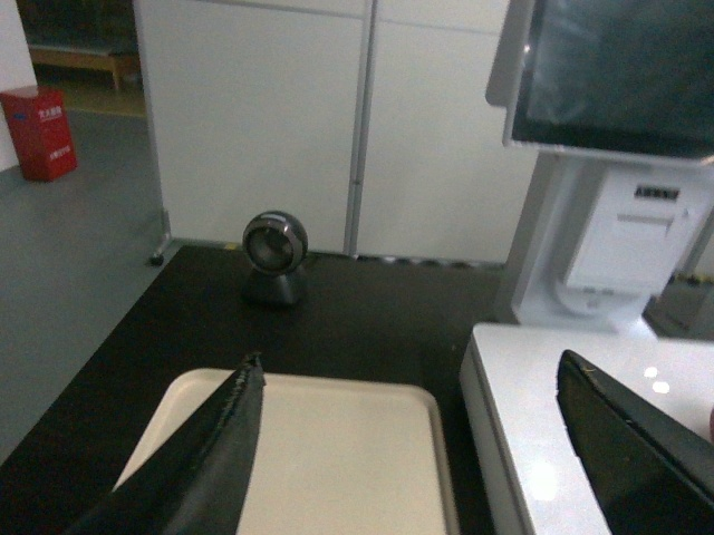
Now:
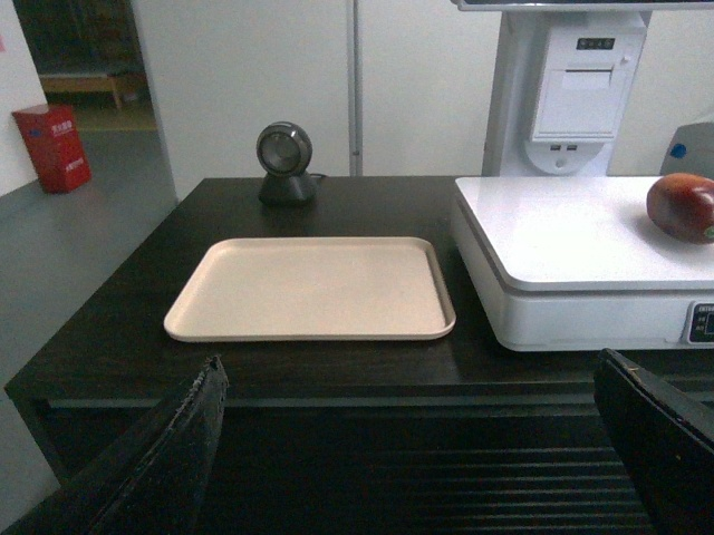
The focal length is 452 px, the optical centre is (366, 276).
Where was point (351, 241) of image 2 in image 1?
[343, 382]
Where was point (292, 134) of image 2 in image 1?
[285, 229]
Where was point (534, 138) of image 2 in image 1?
[569, 283]
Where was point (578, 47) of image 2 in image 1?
[636, 194]
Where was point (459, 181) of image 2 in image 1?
[477, 330]
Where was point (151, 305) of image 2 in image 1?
[84, 480]
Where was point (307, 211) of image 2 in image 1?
[295, 315]
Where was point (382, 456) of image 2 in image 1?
out of view
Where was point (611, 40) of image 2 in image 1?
[675, 191]
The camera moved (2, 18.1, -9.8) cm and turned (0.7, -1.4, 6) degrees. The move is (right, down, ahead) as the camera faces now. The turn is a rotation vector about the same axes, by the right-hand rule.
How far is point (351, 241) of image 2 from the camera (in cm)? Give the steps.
Same point in image 1: (343, 382)
Lens distortion: small
With the camera's turn undone = (343, 382) rotated by (-0.7, 1.4, -6) degrees = (366, 389)
Parallax in y = 389 - 241 = 148 px
Pixels from centre = 389 - 276 = 113 px
Depth = (focal length * move down - pixels from centre * move ahead) / parallax = (452 * 18.1 - 113 * (-9.8)) / 148 = (8181.2 - (-1107.4)) / 148 = 9288.6 / 148 = 62.8 cm
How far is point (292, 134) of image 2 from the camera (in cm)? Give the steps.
Same point in image 1: (285, 229)
Lens distortion: small
With the camera's turn undone = (285, 229) rotated by (-0.7, 1.4, -6) degrees = (292, 243)
Parallax in y = 243 - 134 = 109 px
Pixels from centre = 243 - 276 = -33 px
Depth = (focal length * move down - pixels from centre * move ahead) / parallax = (452 * 18.1 - (-33) * (-9.8)) / 109 = (8181.2 - 323.4) / 109 = 7857.8 / 109 = 72.1 cm
